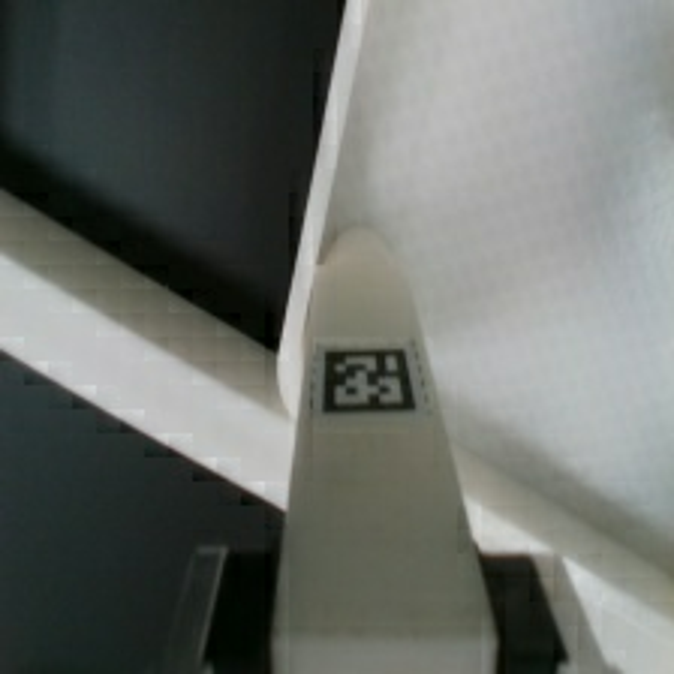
| nearest to cam (pixel 654,311|pixel 335,482) | pixel 335,482 |
| depth of pixel 305,52 | 174 millimetres |
| measured depth of pixel 272,139 | 180 millimetres |
| pixel 600,203 z distance from camera | 179 millimetres |
